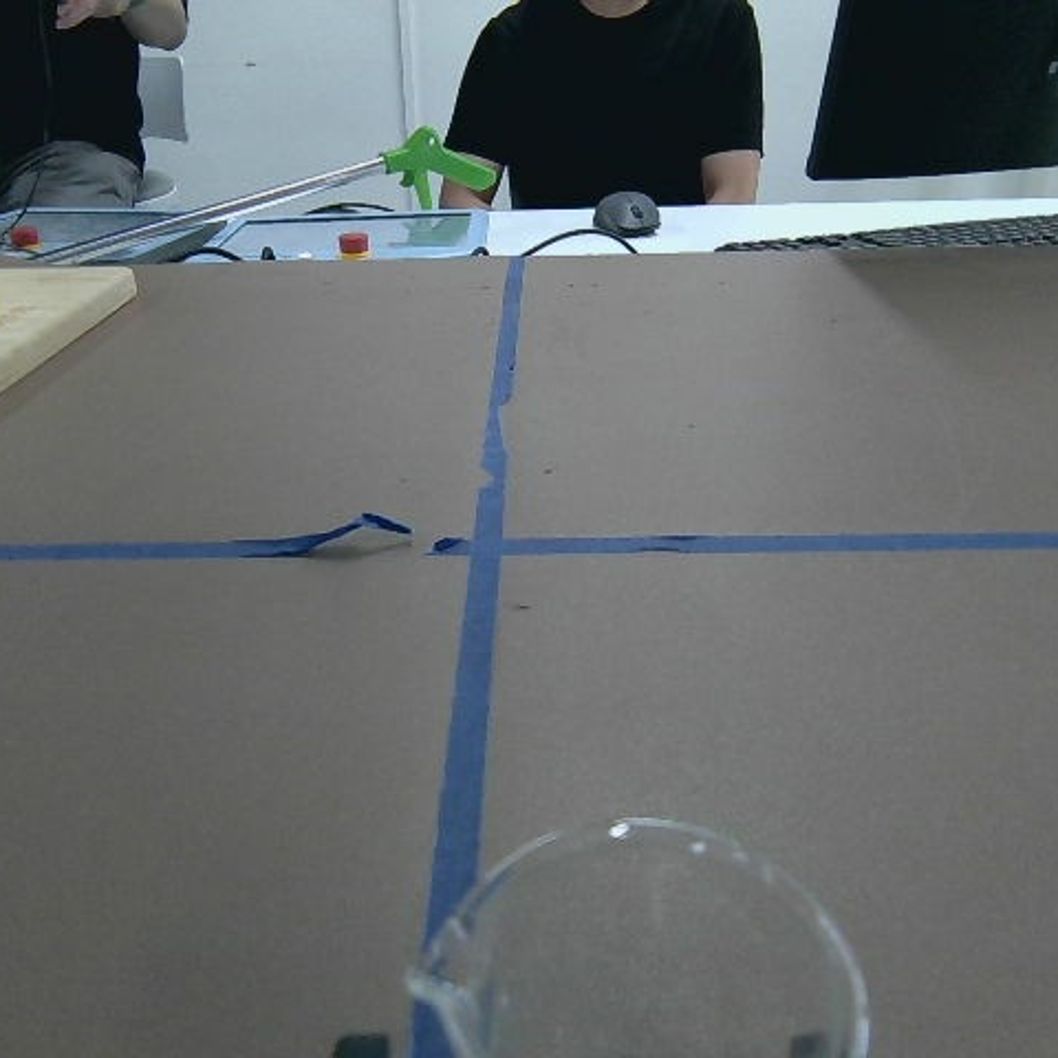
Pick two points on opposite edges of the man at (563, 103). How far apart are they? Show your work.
Actual span ~ 47.6 cm
Endpoints: (457, 103), (761, 103)
Span in pixels = 761 - 457 = 304 px
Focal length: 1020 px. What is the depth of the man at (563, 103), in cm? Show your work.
Distance from the camera = focal length * actual span / span in pixels = 1020 * 47.6 / 304 = 159.7 cm
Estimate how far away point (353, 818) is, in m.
0.231
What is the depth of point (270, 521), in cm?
36.0
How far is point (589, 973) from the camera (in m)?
0.193
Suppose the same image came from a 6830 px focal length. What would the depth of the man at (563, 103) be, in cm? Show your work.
Distance from the camera = focal length * actual span / span in pixels = 6830 * 47.6 / 304 = 1069.4 cm
